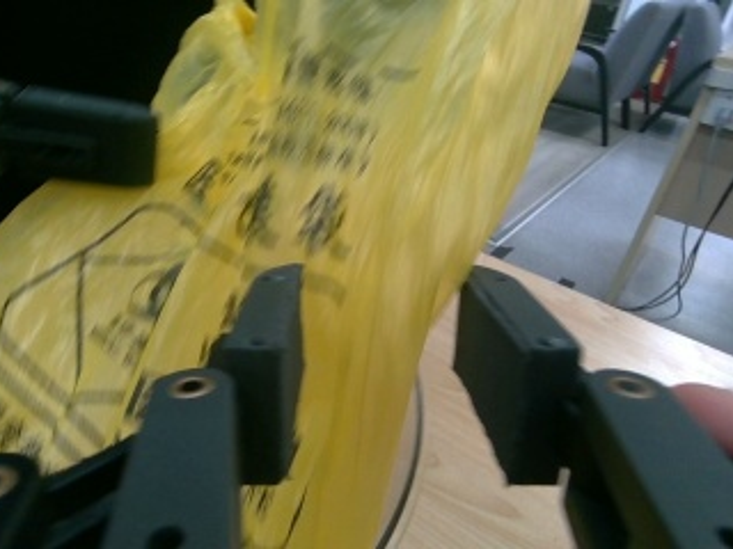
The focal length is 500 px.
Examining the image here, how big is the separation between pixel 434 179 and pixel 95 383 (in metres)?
0.10

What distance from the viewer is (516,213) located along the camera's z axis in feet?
6.94

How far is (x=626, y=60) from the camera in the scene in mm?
2855

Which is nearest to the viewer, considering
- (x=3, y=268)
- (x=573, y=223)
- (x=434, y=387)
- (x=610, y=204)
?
(x=3, y=268)

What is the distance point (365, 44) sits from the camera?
136 mm

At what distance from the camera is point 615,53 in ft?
9.38

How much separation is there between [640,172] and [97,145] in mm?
3011

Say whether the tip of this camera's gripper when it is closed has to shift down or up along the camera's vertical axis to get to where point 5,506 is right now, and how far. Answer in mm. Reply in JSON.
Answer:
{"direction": "down", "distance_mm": 16}

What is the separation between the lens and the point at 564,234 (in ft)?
6.61

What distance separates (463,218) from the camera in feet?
0.38

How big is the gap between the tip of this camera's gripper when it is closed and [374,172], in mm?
34

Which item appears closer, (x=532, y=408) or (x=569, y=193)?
(x=532, y=408)

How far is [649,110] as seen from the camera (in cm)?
362.0

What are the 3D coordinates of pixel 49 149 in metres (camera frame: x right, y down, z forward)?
(-0.102, -0.040, 0.154)

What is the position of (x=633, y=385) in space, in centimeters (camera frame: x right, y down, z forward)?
(3.7, 1.6, 7.1)

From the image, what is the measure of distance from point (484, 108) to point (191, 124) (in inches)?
3.89

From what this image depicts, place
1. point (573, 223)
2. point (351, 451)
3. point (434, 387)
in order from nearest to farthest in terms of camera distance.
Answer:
1. point (351, 451)
2. point (434, 387)
3. point (573, 223)

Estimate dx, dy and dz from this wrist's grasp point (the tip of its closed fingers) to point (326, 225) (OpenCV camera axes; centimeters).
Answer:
(-1.3, -2.1, 1.2)

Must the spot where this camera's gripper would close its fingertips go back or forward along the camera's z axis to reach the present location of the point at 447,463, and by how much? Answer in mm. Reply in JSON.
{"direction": "forward", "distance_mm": 185}

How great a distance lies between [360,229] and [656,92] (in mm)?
4557

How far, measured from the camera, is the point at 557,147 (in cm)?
289.3

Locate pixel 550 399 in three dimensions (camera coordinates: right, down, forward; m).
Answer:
(0.028, 0.019, 0.077)

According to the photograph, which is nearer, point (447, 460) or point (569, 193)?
point (447, 460)

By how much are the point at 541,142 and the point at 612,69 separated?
559mm

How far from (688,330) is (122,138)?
179.6cm

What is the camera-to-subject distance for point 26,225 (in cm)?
15.5

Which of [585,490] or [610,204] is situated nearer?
[585,490]
